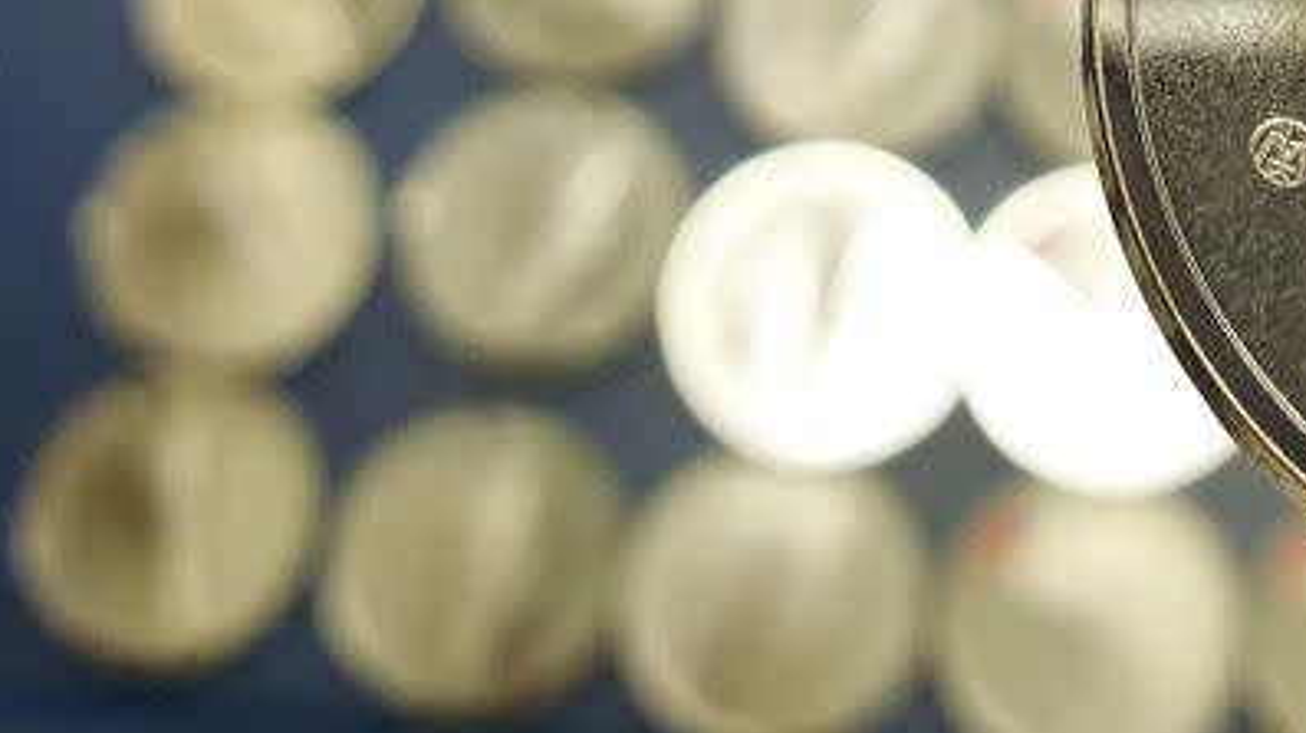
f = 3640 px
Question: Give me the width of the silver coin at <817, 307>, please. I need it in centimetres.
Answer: 3.2cm

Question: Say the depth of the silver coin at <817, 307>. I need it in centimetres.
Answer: 35.4cm

